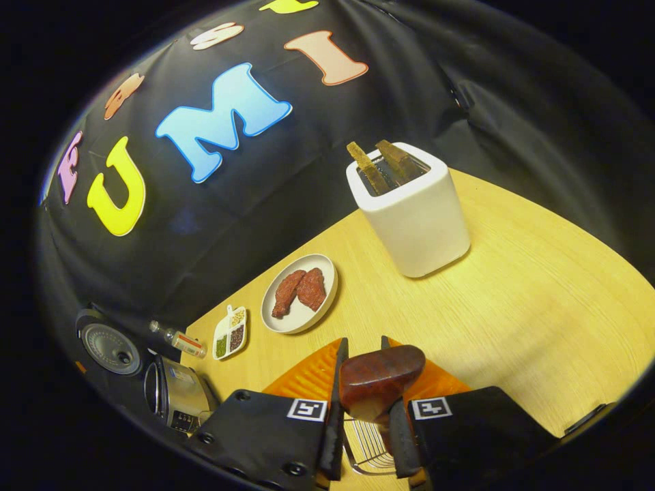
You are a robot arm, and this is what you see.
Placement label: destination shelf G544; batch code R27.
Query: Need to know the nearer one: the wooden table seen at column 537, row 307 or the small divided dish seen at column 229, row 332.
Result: wooden table
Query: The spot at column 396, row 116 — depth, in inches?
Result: 21.1
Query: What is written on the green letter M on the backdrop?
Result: The letter M is blue.
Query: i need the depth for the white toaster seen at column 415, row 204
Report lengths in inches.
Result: 8.0
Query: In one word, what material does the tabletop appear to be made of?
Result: Wood
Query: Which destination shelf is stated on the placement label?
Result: The stated destination shelf is G544.
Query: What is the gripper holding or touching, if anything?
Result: A dark reddish-brown object
